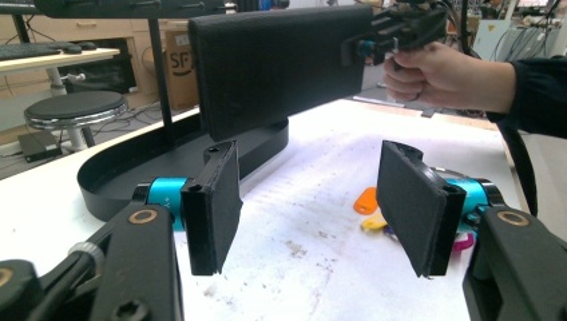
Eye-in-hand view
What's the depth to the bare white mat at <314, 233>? 26.3 cm
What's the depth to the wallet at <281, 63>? 25.3 cm
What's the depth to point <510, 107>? 36.5 cm
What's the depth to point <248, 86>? 24.5 cm
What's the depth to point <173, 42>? 231.6 cm
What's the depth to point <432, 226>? 7.6 cm
